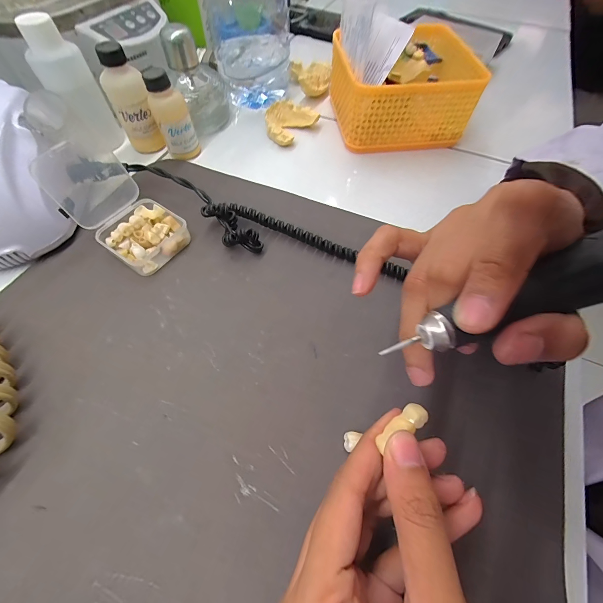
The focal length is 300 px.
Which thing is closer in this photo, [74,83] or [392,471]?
[392,471]

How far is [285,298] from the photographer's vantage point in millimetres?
220

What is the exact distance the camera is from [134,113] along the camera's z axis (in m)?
0.278

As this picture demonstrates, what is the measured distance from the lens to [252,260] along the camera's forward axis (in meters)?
0.241

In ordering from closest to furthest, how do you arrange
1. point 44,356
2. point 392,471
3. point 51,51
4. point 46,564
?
point 392,471 → point 46,564 → point 44,356 → point 51,51

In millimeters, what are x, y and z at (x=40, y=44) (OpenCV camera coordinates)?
(-217, -213, 245)

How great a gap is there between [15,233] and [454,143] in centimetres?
40.5

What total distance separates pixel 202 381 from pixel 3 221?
186 mm

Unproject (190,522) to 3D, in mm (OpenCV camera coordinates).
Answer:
(-58, 115, 154)

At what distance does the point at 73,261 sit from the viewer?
237mm

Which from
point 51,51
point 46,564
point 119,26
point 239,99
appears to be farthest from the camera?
point 239,99

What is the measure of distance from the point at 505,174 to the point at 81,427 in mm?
379

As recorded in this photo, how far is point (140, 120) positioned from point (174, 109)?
0.038m

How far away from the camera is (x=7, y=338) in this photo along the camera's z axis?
0.202 metres

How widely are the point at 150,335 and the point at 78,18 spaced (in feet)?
1.026

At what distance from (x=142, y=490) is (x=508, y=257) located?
201mm

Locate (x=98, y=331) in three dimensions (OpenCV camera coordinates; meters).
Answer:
(-0.140, 0.021, 0.204)

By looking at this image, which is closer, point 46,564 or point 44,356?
point 46,564

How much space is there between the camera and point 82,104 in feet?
0.923

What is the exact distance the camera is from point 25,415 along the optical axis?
7.09 inches

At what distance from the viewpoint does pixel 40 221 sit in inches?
8.75

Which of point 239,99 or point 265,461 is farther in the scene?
point 239,99

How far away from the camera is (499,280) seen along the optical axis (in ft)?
0.316
